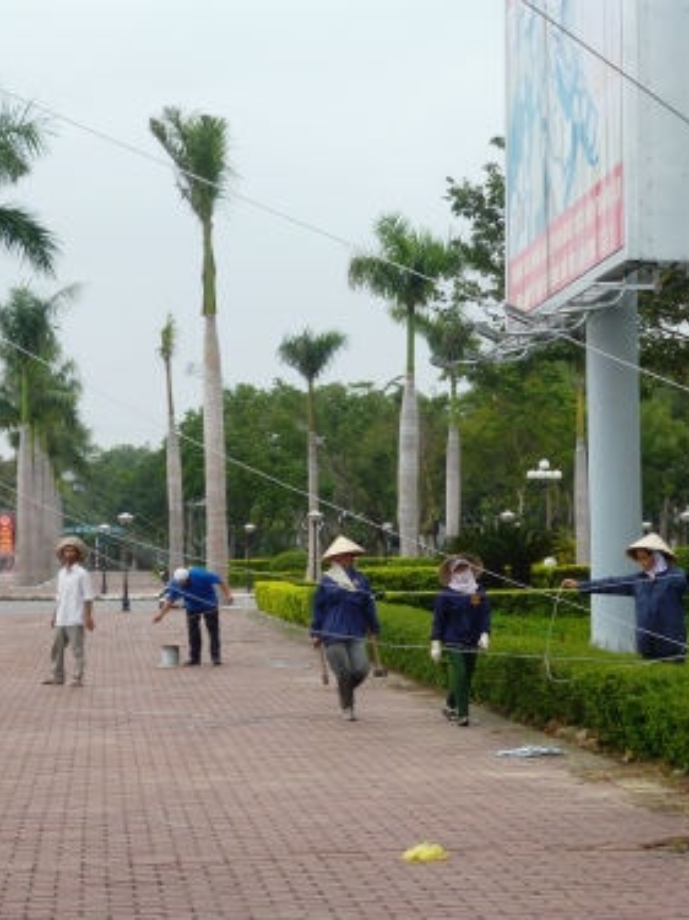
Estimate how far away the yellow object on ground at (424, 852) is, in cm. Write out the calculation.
Edges: (402, 853), (448, 853)
True size ≈ 21.1 cm
Apparent size = 448 - 402 = 46 px
Focal length ≈ 2050 px
Depth = focal length × true size / apparent size = 2050 × 21.1 / 46 = 940.3 cm
